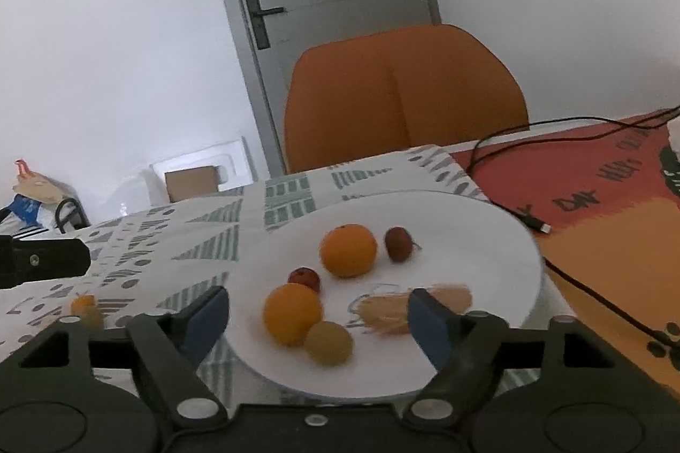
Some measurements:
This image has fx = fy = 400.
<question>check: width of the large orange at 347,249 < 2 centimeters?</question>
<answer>no</answer>
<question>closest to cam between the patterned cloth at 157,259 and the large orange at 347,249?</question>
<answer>the large orange</answer>
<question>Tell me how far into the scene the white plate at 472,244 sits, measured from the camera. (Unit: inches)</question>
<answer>about 10.6 inches</answer>
